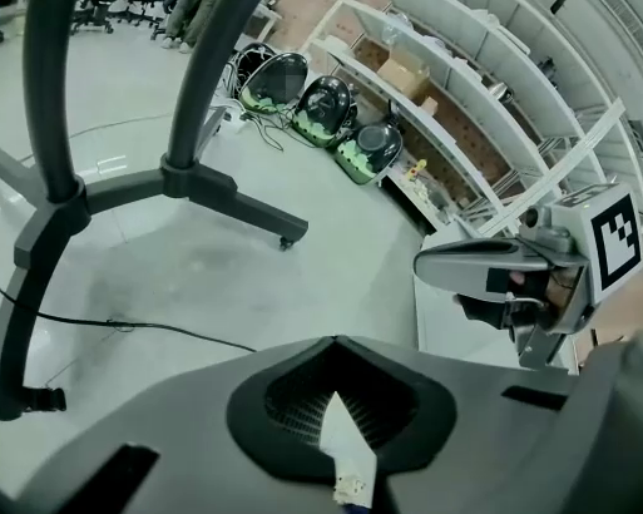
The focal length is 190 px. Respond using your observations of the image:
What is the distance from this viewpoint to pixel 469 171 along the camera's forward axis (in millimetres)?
977

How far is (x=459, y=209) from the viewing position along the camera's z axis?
162.1cm

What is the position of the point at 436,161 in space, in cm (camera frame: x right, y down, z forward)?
(111.6, -92.6, 152.5)

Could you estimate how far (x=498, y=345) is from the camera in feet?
1.052

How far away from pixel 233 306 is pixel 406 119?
6.708 feet

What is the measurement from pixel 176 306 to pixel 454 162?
2089mm

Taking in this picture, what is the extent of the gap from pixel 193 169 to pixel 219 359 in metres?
0.324

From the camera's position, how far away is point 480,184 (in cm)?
97.6

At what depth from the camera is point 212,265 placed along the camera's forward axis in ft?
1.190

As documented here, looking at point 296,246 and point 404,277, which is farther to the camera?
point 404,277

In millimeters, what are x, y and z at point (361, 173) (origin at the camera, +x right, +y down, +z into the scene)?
(239, -502, 1060)

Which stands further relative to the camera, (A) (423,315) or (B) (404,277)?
(B) (404,277)

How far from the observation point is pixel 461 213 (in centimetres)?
158.8

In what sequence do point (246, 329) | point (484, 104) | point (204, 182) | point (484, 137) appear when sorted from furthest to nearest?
1. point (484, 137)
2. point (484, 104)
3. point (246, 329)
4. point (204, 182)

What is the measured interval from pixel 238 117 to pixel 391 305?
39.89 inches

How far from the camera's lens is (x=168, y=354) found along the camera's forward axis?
9.36 inches

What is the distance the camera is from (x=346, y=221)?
78.8cm

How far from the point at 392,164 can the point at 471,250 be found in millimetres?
1154

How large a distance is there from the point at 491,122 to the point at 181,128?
1857 mm

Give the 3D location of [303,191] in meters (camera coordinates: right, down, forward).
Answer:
(-0.071, -0.262, 0.726)

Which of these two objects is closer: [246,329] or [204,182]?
[204,182]

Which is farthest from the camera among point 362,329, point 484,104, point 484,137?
point 484,137

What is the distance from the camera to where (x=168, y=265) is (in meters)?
0.307
